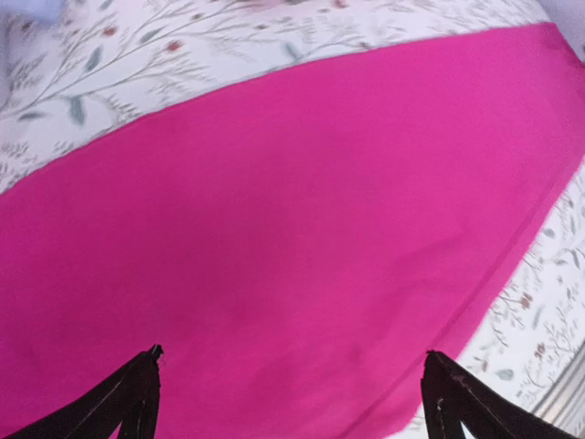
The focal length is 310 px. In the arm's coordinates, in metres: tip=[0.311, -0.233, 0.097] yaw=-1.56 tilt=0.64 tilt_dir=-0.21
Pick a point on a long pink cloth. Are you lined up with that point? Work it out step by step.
Long pink cloth: at (312, 224)
Going straight down, the gripper lands at: (266, 324)
Gap right in the picture ≈ 0.031 m
Gap up in the picture ≈ 0.065 m
Picture right, in the arm's axes = (cos(yaw), sin(yaw)) = (cos(-1.56), sin(-1.56)) = (0.011, -1.000)
Picture up, in the arm's axes = (-sin(yaw), cos(yaw)) = (1.000, 0.011)
Move = gap right × picture right + gap up × picture up = 0.031 × (0.011, -1.000) + 0.065 × (1.000, 0.011) = (0.065, -0.030) m
Goal = tip + move = (0.311, -0.233) + (0.065, -0.030) = (0.376, -0.263) m
Distance to move = √(0.065² + (-0.030)²) = 0.072 m
Lined up (within 0.02 m)? 0.072 ≥ 0.02, so no
